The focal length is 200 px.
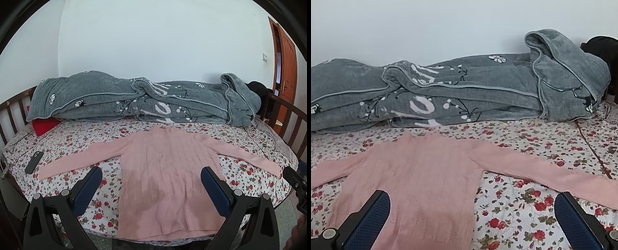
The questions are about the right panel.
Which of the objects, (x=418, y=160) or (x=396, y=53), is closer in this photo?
(x=418, y=160)

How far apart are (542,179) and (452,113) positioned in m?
0.435

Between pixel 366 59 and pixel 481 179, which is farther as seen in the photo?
pixel 366 59

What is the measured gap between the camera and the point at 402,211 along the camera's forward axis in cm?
34.8

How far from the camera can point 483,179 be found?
42.2 cm

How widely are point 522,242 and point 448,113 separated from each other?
53.7 cm

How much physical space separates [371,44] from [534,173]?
1.052 m

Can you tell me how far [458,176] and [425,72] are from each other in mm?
576

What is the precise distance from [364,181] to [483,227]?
0.318 m

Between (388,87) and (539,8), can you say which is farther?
(539,8)

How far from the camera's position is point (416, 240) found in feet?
0.977

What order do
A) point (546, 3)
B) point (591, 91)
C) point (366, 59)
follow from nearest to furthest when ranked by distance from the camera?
point (591, 91) → point (546, 3) → point (366, 59)

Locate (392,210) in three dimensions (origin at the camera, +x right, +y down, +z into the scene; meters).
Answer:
(-0.147, 0.171, 0.350)

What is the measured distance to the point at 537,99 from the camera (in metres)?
0.702

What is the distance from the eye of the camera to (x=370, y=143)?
0.666 metres

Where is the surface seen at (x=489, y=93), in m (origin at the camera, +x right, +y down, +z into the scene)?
(0.092, -0.116, 0.706)

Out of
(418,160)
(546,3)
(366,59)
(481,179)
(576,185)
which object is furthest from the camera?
(366,59)

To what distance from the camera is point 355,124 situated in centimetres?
76.7

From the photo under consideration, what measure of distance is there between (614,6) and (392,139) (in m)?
1.460

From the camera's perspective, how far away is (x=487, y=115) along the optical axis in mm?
733

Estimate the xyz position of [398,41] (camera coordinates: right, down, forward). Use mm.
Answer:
(-366, -462, 962)

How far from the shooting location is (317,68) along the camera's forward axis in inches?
30.24

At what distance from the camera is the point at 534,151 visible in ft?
1.723
